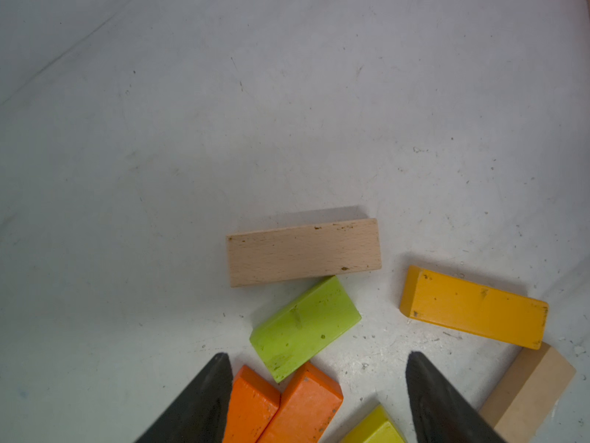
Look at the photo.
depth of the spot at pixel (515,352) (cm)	16.0
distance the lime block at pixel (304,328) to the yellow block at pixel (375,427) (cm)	7.2
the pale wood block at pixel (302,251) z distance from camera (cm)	14.5
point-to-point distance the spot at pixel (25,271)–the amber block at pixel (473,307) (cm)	26.3
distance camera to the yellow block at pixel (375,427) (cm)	14.7
